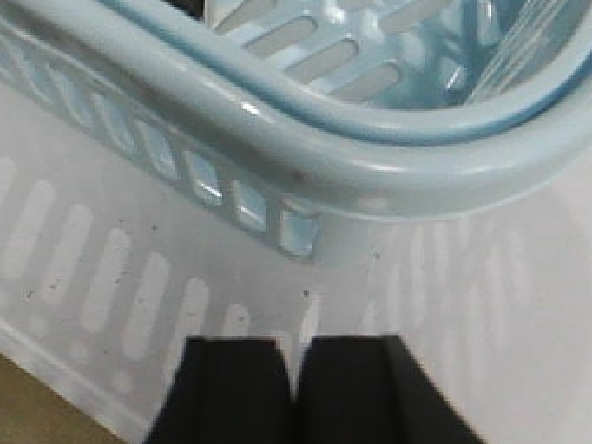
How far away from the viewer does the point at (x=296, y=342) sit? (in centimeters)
34 cm, roughly.
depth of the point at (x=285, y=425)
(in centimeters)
Its depth is about 9 cm.
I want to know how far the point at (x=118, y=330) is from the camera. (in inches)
13 in, roughly.
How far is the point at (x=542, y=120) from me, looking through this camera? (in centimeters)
The depth is 17 cm.
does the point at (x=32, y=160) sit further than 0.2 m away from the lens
yes
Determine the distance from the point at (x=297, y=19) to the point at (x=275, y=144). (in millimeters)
I get 227 mm.
